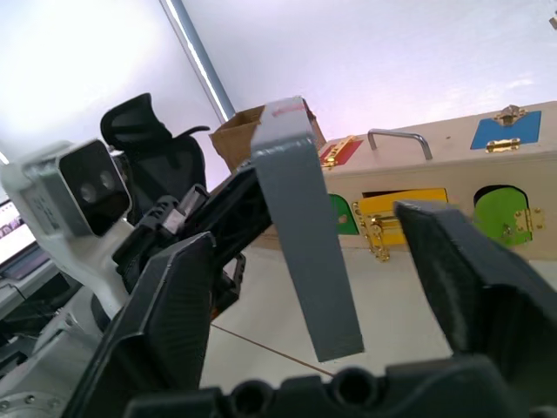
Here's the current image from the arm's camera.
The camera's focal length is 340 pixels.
Pixel (240, 20) is farther from the camera than pixel (157, 234) by 28 in.
Measured from the camera, pixel (65, 387) is 7 in away.
Relative to the camera, pixel (499, 317) sits at a depth of 3 in.
